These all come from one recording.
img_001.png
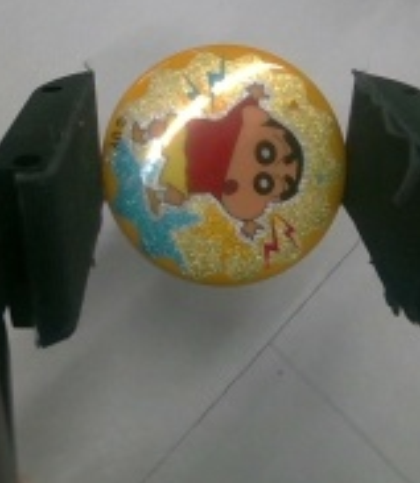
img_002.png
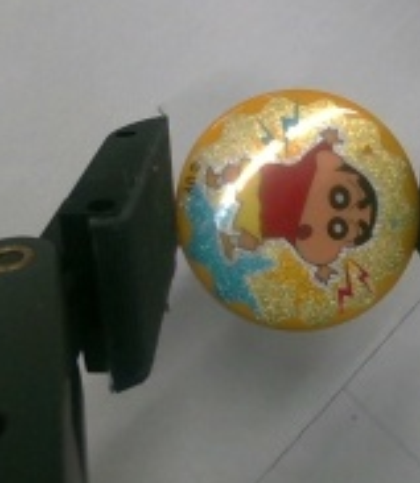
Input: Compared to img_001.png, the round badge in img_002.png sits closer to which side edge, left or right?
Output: right
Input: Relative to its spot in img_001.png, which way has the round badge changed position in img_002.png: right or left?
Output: right
